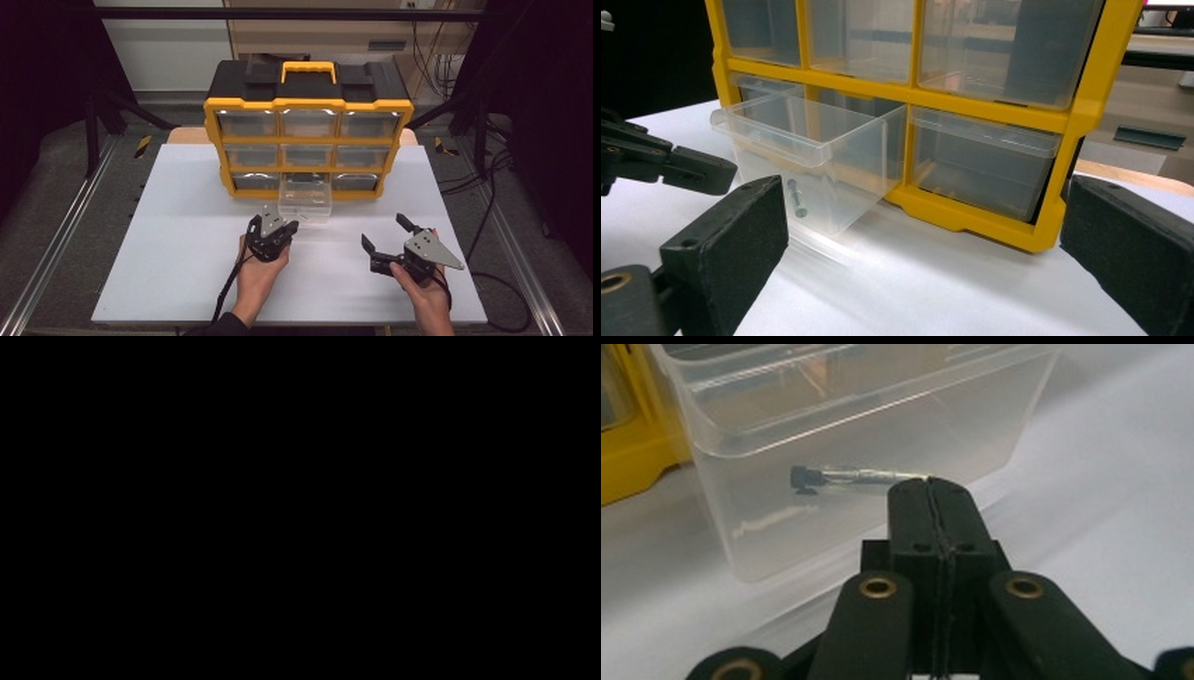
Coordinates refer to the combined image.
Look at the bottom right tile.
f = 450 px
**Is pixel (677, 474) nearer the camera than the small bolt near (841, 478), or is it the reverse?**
The small bolt near (841, 478)

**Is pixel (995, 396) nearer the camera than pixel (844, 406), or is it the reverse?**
Pixel (844, 406)

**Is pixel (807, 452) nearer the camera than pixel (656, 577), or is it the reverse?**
Pixel (807, 452)

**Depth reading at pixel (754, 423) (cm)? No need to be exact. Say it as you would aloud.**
Eight centimetres

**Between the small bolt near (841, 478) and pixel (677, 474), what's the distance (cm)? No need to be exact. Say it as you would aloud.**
Ten centimetres

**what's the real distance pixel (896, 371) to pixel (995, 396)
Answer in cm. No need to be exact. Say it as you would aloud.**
Six centimetres

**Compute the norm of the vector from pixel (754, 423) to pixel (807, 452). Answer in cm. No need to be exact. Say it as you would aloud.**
Three centimetres

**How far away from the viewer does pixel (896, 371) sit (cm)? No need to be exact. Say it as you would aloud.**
Nine centimetres

